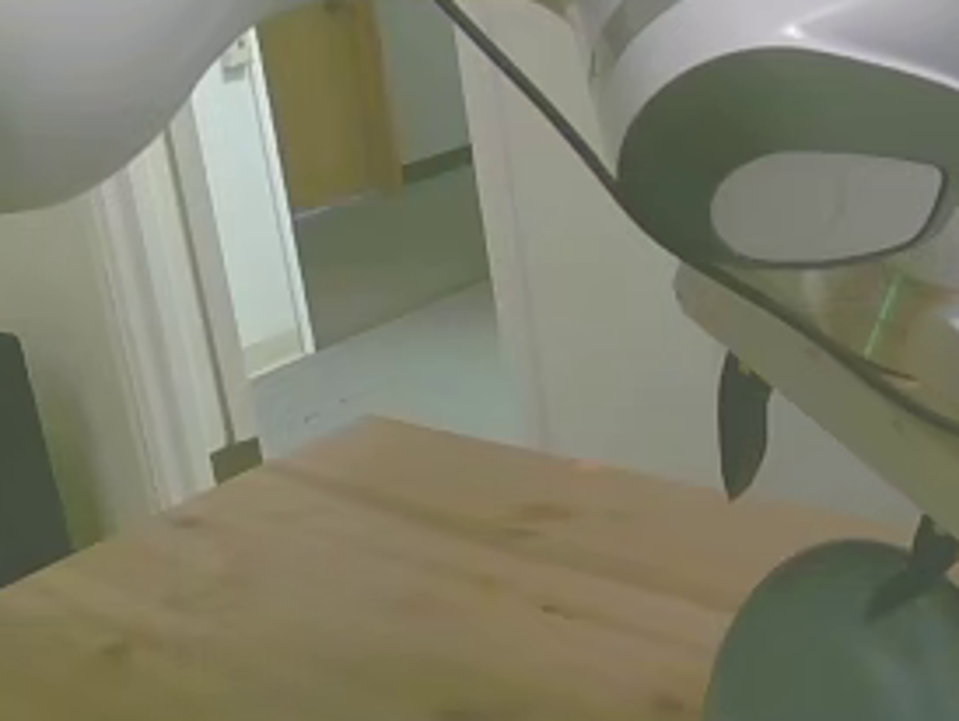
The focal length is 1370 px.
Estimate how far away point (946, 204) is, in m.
0.41
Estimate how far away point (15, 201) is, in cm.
36.2
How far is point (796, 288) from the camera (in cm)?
54.8
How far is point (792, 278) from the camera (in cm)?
54.7
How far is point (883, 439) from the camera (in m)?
0.55
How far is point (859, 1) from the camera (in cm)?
39.2
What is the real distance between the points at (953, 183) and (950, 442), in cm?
14.8
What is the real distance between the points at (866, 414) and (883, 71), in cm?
19.7
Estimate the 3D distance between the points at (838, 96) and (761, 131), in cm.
2.4
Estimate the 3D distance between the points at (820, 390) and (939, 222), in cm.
15.6
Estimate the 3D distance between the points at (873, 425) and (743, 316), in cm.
7.1
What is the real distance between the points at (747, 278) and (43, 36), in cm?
31.8
